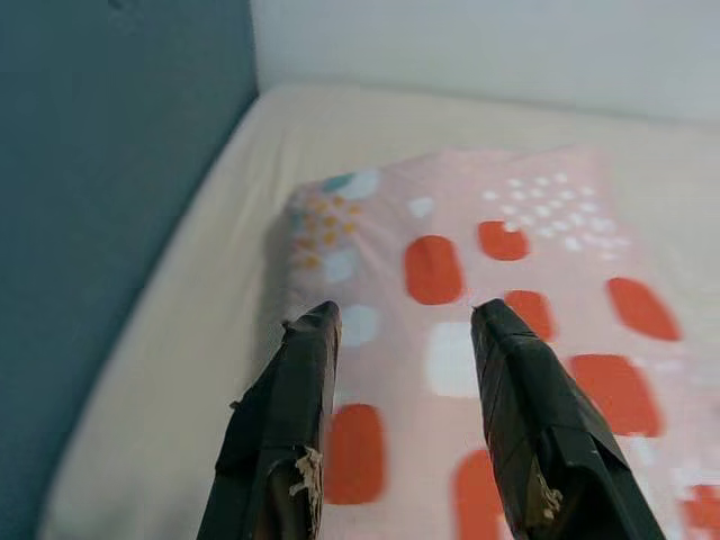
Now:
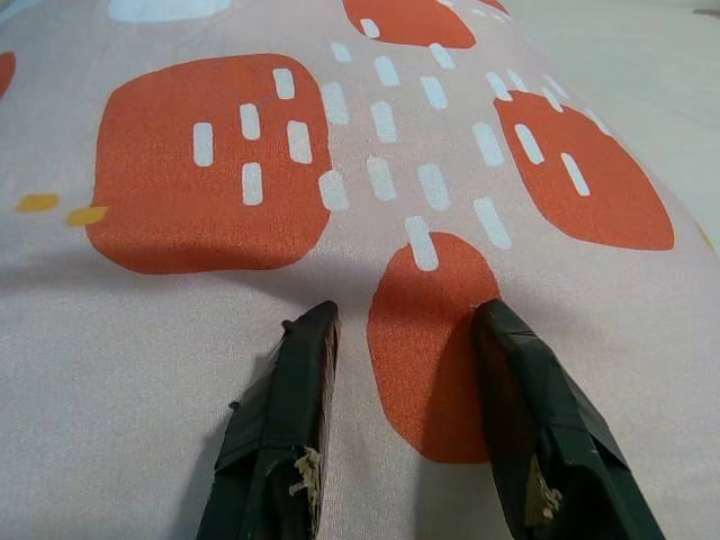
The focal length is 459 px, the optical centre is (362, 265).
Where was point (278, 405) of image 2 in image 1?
on the gripper
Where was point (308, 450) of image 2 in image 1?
on the gripper
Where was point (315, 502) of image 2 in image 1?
on the gripper
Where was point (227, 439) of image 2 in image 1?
on the gripper
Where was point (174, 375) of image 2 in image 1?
out of view
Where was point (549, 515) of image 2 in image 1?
on the gripper
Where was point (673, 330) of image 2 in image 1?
out of view
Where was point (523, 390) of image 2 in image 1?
on the gripper
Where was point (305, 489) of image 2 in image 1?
on the gripper
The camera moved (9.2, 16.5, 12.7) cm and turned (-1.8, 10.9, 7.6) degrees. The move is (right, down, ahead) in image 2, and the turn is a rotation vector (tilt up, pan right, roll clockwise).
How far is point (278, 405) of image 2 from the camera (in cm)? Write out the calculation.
Match in image 1: it moves with the camera, so can't triangulate
Depth by eye ~ 7.3 cm
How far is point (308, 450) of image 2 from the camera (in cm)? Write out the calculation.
Match in image 1: it moves with the camera, so can't triangulate
Depth by eye ~ 6.7 cm
